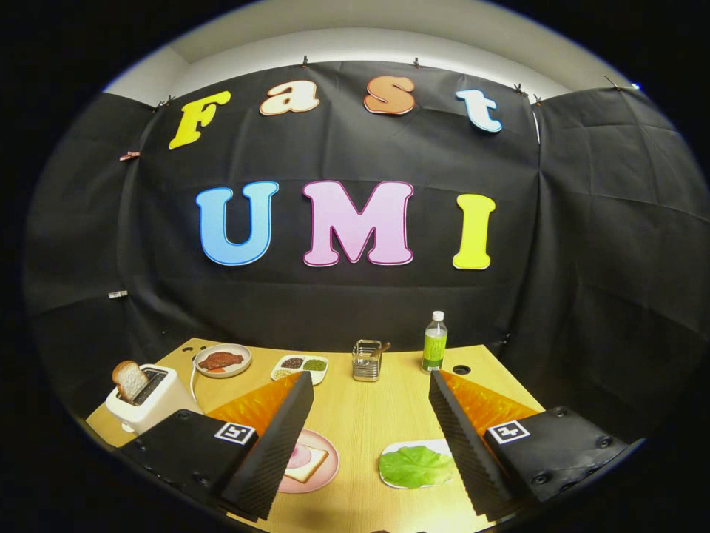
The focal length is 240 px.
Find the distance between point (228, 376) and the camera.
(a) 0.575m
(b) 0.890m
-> a
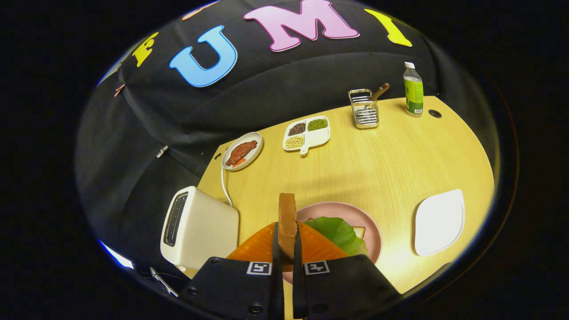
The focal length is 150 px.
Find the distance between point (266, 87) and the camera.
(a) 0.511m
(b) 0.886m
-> a
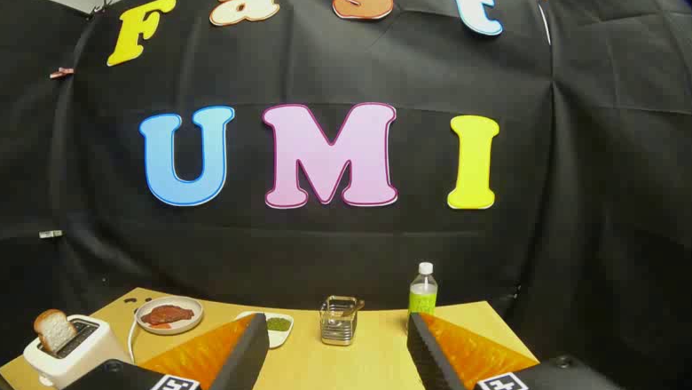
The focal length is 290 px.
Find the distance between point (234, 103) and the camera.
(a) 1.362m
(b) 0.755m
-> b
